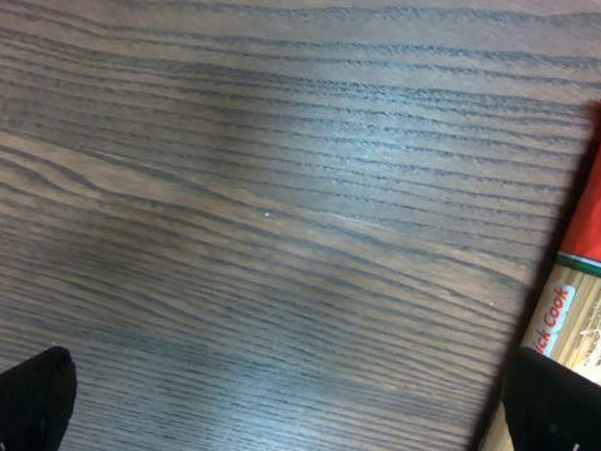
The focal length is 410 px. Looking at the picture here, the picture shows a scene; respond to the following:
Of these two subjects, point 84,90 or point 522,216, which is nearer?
point 84,90

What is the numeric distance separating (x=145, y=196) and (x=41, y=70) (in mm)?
65

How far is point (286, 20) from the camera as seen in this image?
167 millimetres

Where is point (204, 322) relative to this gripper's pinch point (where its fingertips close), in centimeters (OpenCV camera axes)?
(-3.8, 1.0, 8.6)

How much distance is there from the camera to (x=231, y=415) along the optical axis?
0.188 m

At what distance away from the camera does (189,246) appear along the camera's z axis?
17.6 cm

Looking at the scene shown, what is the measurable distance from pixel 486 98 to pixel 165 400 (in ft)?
0.646

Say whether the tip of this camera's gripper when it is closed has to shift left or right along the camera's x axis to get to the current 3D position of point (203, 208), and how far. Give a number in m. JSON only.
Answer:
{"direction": "left", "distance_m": 0.037}

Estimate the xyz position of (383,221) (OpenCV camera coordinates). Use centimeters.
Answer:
(3.7, -0.2, 18.2)

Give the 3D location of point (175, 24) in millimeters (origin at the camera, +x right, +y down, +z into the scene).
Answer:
(-51, -82, 163)

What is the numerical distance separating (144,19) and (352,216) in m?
0.119

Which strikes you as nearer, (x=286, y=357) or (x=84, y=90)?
(x=84, y=90)

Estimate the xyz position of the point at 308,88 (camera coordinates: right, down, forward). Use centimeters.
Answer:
(0.3, -5.8, 17.1)

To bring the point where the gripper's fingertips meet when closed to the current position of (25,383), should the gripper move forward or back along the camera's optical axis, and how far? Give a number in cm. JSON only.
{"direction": "back", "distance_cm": 2.2}

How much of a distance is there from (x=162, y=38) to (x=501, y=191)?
16.0 cm

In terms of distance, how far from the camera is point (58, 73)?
16.2cm

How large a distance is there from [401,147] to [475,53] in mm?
50

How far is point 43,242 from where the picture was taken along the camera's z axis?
0.171 meters

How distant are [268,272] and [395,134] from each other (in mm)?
81

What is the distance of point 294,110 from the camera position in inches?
6.78

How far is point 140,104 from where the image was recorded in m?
0.166

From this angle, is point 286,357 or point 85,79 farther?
point 286,357

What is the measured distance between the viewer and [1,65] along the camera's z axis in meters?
0.160

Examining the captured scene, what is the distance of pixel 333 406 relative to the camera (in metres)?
0.191

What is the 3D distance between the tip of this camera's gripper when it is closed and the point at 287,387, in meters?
0.102
